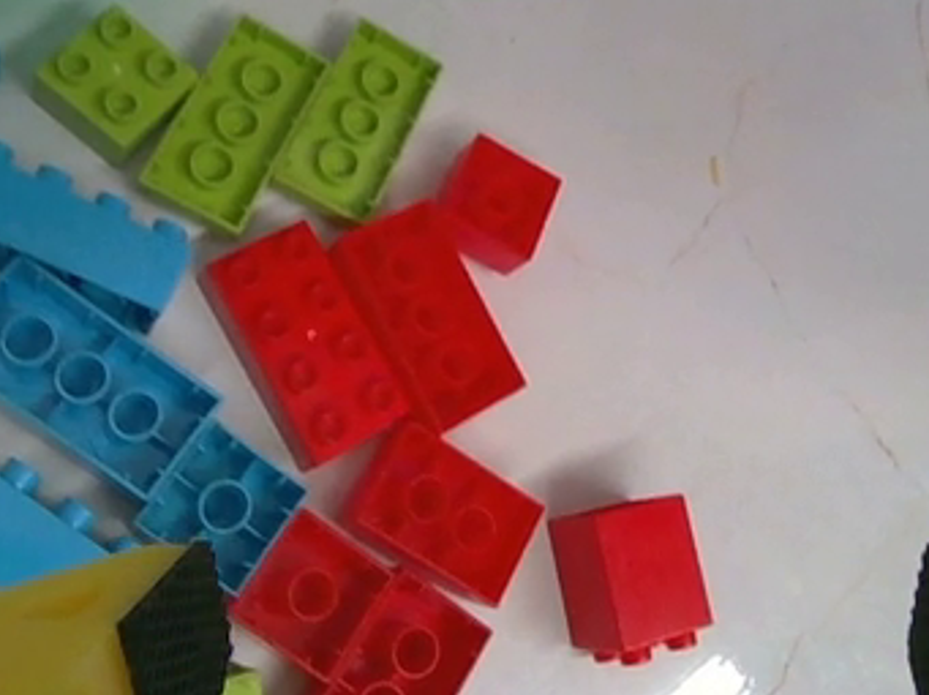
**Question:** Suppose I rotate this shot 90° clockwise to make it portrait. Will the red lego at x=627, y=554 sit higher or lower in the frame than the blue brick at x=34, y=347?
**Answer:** lower

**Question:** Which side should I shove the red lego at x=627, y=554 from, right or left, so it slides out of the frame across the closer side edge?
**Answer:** left

